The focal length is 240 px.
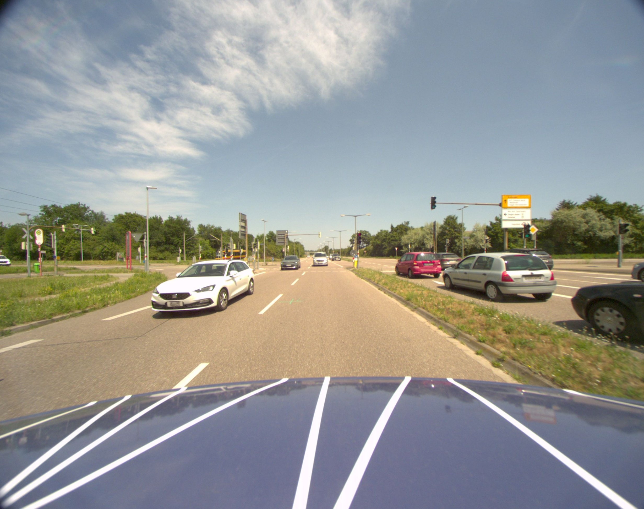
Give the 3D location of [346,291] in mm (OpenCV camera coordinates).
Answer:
(1088, 1594, 10279)

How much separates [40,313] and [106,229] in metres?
77.1

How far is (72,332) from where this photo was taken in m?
5.89

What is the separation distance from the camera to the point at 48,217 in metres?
66.6

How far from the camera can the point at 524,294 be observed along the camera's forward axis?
6.22m

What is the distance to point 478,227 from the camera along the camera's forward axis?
50534 mm

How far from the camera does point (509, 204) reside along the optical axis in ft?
70.9

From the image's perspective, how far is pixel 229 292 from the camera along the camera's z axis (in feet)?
24.1

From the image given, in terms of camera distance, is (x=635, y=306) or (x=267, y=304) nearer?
(x=635, y=306)

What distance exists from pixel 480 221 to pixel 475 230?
7.61 ft

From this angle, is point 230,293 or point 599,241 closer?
point 230,293

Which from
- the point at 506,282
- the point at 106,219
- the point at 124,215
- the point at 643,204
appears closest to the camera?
the point at 506,282

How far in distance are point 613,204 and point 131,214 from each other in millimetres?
112757

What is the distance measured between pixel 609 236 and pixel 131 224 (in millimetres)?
110650

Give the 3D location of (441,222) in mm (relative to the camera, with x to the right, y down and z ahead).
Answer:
(28862, -7489, 56733)

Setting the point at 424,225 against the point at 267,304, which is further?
the point at 424,225

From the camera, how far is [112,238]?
211ft

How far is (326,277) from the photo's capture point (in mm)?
16839

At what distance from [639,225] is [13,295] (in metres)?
69.9

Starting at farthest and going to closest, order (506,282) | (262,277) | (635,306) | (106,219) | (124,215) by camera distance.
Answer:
(106,219)
(124,215)
(262,277)
(506,282)
(635,306)

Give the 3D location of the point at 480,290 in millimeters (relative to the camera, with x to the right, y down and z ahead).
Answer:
(5008, 1149, 7380)

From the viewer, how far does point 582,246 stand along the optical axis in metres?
41.3

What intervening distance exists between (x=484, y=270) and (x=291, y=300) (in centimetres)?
666
